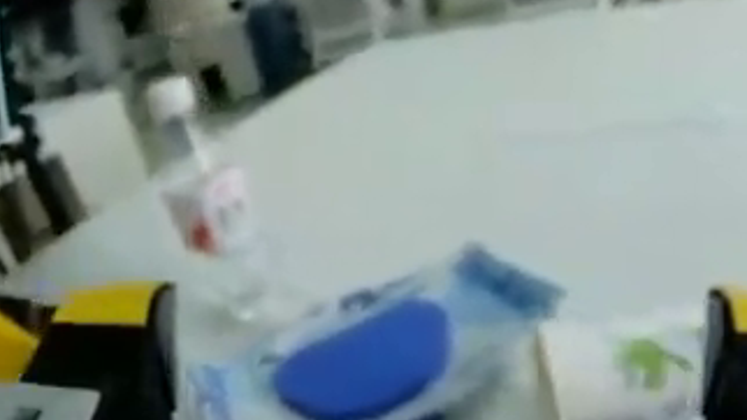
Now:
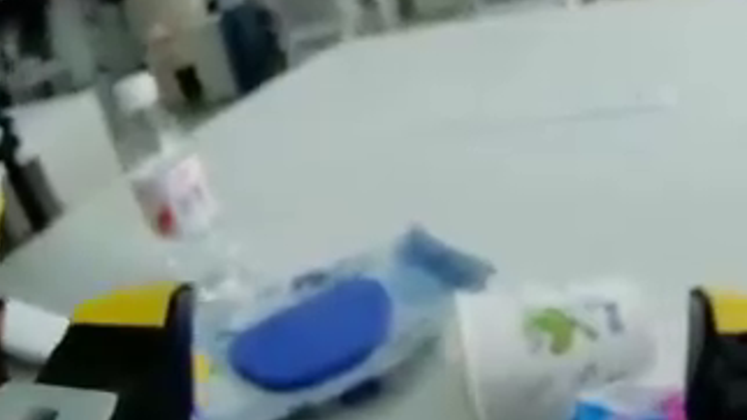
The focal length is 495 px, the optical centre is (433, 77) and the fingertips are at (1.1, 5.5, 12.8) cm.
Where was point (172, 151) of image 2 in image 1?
[207, 159]
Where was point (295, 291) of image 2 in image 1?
[344, 311]
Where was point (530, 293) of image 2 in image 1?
[618, 322]
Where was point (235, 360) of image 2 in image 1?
[281, 389]
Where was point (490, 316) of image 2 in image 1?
[578, 348]
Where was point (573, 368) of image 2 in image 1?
[665, 402]
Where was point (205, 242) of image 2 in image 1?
[245, 257]
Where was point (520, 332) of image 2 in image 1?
[614, 367]
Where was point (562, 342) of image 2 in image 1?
[655, 376]
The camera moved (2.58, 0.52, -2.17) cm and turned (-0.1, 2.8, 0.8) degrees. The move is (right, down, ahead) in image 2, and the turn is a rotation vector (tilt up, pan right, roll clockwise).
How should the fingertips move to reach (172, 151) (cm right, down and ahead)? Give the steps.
In image 1: (207, 159)
Lens distortion: too large to triangulate
Depth by eye ≈ 30.8 cm
Right of the camera ≈ -18.2 cm
Down from the camera ≈ 5.2 cm
Offset = (right, down, depth) − fingertips = (-18.2, 5.2, 30.8) − (1.1, 5.5, 12.8) = (-19.3, -0.3, 18.0) cm
If I closed now, would that point be between the fingertips? no
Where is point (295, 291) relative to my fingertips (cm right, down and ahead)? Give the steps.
In image 1: (344, 311)
Lens distortion: too large to triangulate
Depth by eye ≈ 31.5 cm
Right of the camera ≈ -9.7 cm
Down from the camera ≈ 15.1 cm
Offset = (right, down, depth) − fingertips = (-9.7, 15.1, 31.5) − (1.1, 5.5, 12.8) = (-10.8, 9.6, 18.7) cm
If I closed now, would that point be between the fingertips? no
